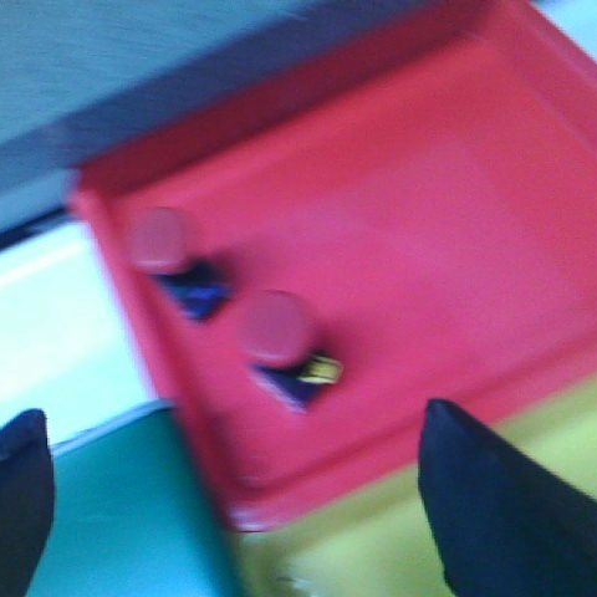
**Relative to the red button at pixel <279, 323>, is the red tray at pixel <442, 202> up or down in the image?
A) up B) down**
A) up

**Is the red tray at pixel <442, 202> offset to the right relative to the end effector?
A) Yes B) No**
A) Yes

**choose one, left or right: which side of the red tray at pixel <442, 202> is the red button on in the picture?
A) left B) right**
A) left

